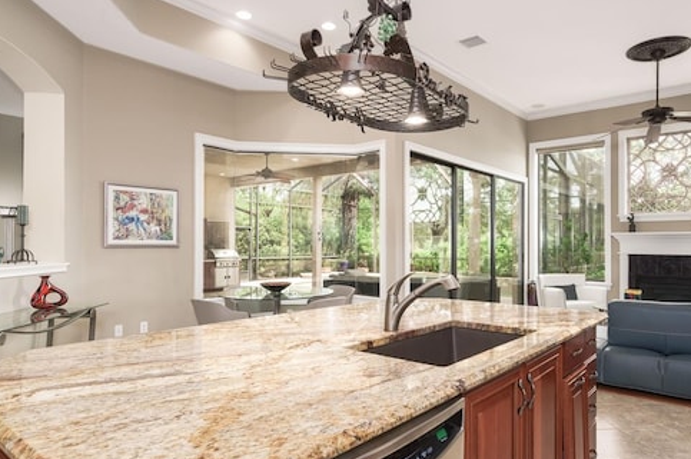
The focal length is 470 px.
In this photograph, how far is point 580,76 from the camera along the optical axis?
5.51 metres

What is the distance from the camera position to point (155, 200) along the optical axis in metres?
4.39

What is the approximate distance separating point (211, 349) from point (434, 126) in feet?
4.05

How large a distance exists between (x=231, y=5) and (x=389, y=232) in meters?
2.51

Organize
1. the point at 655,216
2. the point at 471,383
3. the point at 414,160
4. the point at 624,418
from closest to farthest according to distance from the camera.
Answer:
the point at 471,383 < the point at 624,418 < the point at 414,160 < the point at 655,216

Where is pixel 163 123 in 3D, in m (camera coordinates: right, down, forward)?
(-1.64, -0.96, 4.47)

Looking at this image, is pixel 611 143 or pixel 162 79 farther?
pixel 611 143

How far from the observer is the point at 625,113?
6.30 m

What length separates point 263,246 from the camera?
16.8 ft

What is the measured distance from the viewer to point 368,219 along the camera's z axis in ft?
16.7

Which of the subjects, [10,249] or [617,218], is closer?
[10,249]

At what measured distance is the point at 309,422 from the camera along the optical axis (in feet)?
3.20

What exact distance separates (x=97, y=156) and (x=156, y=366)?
322 centimetres

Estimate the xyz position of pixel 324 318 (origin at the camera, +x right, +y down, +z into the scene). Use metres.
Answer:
(-0.10, 0.42, 2.27)

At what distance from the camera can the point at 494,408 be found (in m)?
1.44

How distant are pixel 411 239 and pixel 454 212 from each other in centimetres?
85

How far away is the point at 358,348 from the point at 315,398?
593 mm

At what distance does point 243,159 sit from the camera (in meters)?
5.08

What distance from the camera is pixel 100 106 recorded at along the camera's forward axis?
410 centimetres

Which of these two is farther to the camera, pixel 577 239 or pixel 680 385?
pixel 577 239

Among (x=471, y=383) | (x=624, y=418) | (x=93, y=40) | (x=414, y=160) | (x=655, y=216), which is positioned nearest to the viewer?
(x=471, y=383)

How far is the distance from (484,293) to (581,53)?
314 centimetres

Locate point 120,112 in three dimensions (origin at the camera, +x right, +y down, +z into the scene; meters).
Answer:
(-1.90, -1.00, 4.20)
